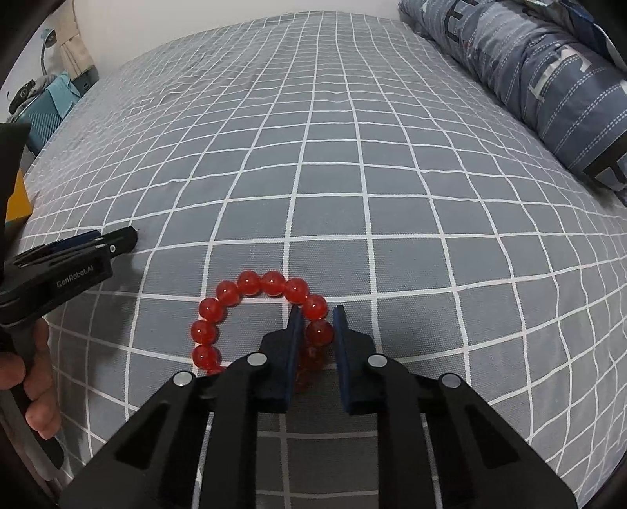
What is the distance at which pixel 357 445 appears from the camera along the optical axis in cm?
8.9

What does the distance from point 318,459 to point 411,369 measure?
6.7 centimetres

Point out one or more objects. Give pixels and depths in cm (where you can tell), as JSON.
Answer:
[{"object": "bedsheet", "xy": [353, 157], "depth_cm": 19.0}, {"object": "red bead bracelet", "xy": [259, 313]}]

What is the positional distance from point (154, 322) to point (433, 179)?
228 mm

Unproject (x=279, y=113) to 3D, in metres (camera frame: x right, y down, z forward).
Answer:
(-0.048, -0.165, 0.245)

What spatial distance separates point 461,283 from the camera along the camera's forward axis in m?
0.128

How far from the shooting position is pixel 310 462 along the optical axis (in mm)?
85

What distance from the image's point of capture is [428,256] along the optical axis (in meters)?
0.138

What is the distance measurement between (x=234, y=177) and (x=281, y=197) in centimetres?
5.0

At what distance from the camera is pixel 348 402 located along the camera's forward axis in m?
0.060

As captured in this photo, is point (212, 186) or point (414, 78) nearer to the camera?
point (212, 186)

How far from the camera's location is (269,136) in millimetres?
214

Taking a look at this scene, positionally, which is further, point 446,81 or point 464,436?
point 446,81

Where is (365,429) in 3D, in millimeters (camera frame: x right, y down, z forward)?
(22, 85, 93)

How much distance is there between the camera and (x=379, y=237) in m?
0.146

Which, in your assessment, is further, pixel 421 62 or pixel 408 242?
pixel 421 62

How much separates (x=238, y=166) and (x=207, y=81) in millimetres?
342

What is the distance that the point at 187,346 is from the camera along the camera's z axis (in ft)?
0.372
